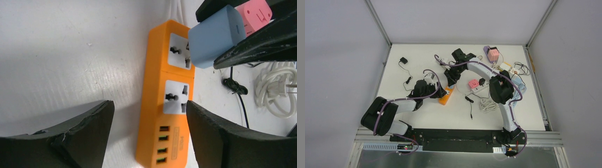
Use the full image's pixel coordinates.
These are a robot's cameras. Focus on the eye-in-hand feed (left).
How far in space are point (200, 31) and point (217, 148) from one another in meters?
0.10

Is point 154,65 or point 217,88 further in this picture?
point 217,88

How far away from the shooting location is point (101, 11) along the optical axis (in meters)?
0.15

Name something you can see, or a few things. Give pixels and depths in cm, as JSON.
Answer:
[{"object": "pale-blue cube-shaped plastic plug", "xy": [216, 34], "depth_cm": 12.6}]

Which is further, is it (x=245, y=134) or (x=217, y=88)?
(x=217, y=88)

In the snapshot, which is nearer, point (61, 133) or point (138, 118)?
point (61, 133)

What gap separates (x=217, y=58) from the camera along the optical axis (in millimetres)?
122

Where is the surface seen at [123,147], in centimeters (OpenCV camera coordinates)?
(-2.9, 6.4, 15.9)

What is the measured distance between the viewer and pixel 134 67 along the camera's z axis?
168 millimetres

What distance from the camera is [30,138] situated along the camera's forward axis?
0.164ft

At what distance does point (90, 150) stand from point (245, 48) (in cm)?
12.2

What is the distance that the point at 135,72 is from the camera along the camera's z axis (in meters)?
0.17

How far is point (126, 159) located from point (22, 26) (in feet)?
0.50

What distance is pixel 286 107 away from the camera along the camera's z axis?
1.184 feet

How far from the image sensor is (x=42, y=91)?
124 millimetres

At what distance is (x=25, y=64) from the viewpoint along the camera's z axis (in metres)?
0.12

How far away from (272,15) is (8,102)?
14.21 inches

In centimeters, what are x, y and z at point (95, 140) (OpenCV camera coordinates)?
(-3.8, 3.7, 10.4)
